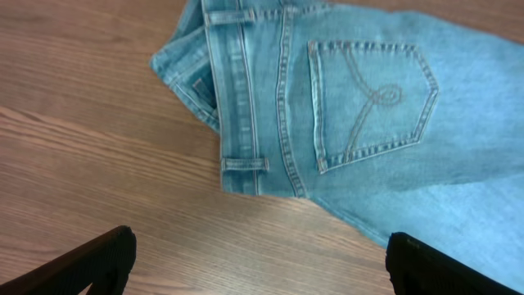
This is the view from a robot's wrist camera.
- the denim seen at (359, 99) left-right offset relative to the gripper (centimetres; positive means left): -12
- the denim forward offset from the jaw tips along the approach axis (centimetres): 24
